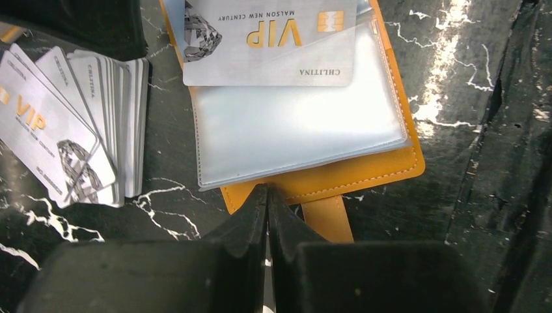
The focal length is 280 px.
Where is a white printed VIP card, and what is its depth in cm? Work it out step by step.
Position in the image: (263, 42)
Endpoints: (185, 43), (354, 43)
Size in the image = 354 - 185 = 169 px
Real size ≈ 8.3 cm
Depth = focal length × real size / size in the image = 280 × 8.3 / 169 = 13.8 cm
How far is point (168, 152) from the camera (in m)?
0.172
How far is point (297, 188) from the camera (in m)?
0.146
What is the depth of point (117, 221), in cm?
19.2
